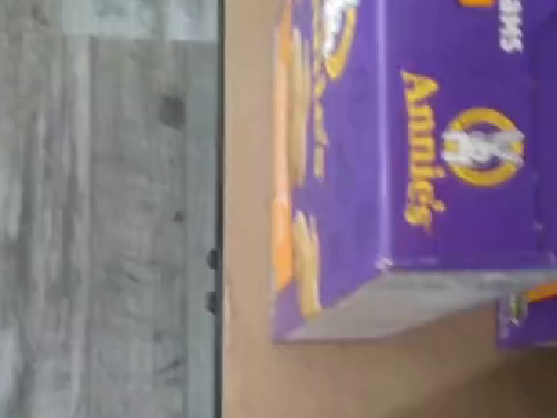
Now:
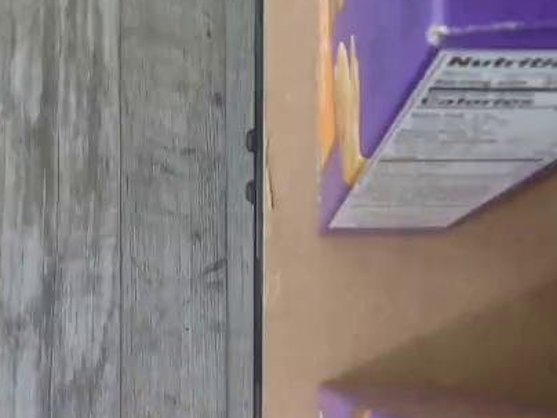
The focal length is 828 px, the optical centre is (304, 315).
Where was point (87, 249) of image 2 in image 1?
[58, 349]
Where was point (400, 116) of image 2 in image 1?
[354, 292]
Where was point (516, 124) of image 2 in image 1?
[436, 296]
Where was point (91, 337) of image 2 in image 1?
out of view
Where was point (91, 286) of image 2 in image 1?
[61, 382]
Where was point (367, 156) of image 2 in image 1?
[324, 308]
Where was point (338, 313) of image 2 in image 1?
[289, 411]
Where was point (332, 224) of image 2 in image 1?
[286, 336]
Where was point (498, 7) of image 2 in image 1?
[424, 248]
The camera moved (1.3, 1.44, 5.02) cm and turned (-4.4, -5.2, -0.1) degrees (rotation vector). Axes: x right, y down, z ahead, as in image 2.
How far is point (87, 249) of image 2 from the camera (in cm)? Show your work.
Match in image 1: (58, 349)
Lens distortion: small
Without the rotation = (58, 349) rotated by (4.4, 5.2, 0.1) degrees = (138, 285)
Parallax in x = 138 - 87 = 51 px
Pixels from centre = 138 - 304 = -166 px
Depth = (focal length * move right - pixels from centre * move ahead) / parallax = (828 * 1.3 - (-166) * 5.02) / 51 = (1076.4 - (-833.32)) / 51 = 1909.72 / 51 = 37.4 cm
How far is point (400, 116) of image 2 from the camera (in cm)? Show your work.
Match in image 1: (354, 292)
Lens distortion: small
Without the rotation = (354, 292) rotated by (4.4, 5.2, 0.1) degrees = (431, 228)
Parallax in y = 228 - 116 = 112 px
Pixels from centre = 228 - 315 = -87 px
Depth = (focal length * move down - pixels from centre * move ahead) / parallax = (828 * 1.44 - (-87) * 5.02) / 112 = (1192.32 - (-436.74)) / 112 = 1629.06 / 112 = 14.5 cm
